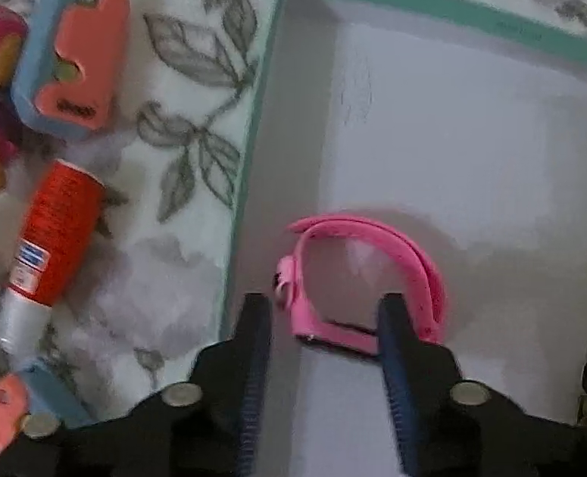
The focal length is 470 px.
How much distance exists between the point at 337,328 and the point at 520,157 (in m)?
0.119

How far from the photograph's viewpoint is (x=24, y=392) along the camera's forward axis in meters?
0.140

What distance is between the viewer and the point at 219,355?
0.314 ft

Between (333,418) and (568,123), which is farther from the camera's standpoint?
(568,123)

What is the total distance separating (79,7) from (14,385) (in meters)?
0.151

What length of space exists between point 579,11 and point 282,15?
19.0 centimetres

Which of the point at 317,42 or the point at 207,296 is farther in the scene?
the point at 317,42

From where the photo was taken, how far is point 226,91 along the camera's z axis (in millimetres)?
190

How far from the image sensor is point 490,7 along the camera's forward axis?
0.582 feet

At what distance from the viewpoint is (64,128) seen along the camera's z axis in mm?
163

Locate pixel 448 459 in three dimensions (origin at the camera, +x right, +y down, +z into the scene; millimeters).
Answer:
(26, 39, 71)

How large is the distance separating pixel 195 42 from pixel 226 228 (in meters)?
0.087

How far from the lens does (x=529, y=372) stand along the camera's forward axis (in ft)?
0.572

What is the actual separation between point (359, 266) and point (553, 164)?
0.359ft

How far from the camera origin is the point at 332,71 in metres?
0.192

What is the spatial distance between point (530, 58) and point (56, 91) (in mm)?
220

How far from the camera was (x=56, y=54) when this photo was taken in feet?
0.516

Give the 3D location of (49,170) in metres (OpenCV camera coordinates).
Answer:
(-0.103, -0.026, 0.175)

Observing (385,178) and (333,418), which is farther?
(385,178)

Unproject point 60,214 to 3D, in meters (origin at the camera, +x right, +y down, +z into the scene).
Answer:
(-0.085, -0.007, 0.155)

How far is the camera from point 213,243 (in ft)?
0.581
